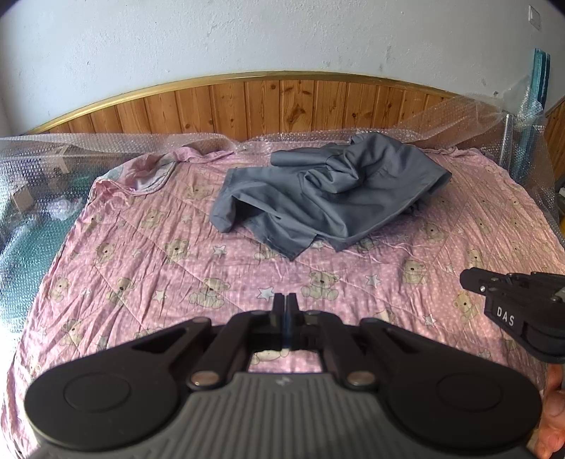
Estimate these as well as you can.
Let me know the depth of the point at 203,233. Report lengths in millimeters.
479 mm.

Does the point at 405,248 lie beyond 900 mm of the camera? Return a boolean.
False

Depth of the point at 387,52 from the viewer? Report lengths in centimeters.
53.1 cm.

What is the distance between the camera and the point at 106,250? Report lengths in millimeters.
444 mm.

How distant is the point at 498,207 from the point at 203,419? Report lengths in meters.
0.823 m.

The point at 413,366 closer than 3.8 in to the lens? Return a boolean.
True

